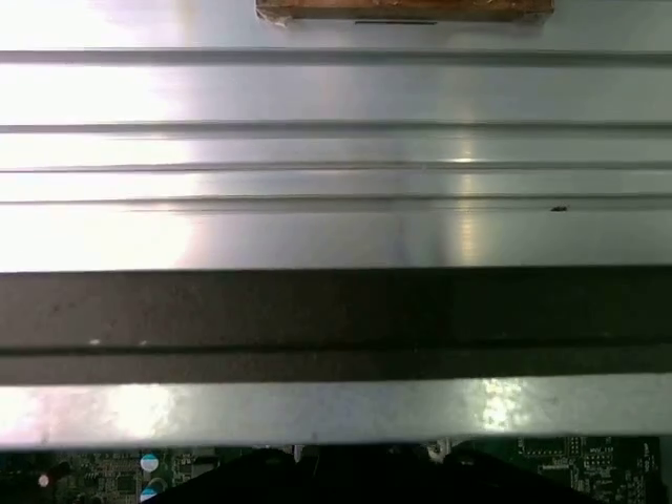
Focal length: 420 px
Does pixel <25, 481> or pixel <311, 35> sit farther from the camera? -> pixel <311, 35>
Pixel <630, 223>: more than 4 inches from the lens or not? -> yep
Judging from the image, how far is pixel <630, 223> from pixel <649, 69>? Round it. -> 3 inches
